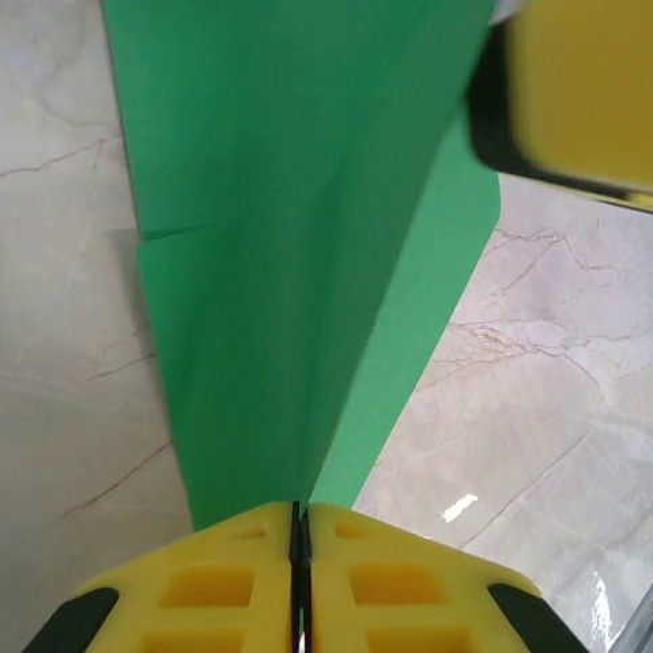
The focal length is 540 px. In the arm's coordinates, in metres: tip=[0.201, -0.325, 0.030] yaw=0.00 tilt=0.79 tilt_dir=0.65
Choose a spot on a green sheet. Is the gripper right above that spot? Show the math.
Green sheet: at (286, 123)
Spot straight below the gripper: (259, 510)
Gap right in the image ~ 0.004 m
Gap up in the image ~ 0.074 m
Image right, in the arm's axes = (cos(yaw), sin(yaw)) = (cos(0.00), sin(0.00)) = (1.000, 0.000)
Image up, in the arm's axes = (-sin(yaw), cos(yaw)) = (0.000, 1.000)
Move = gap right * image right + gap up * image up = 0.004 * (1.000, 0.000) + 0.074 * (0.000, 1.000) = (0.004, 0.074) m
Target = tip + move = (0.201, -0.325) + (0.004, 0.074) = (0.205, -0.251) m
Length of the move = sqrt(0.004**2 + 0.074**2) = 0.074 m
Lined up (within 0.02 m)? 0.074 >= 0.02, so no
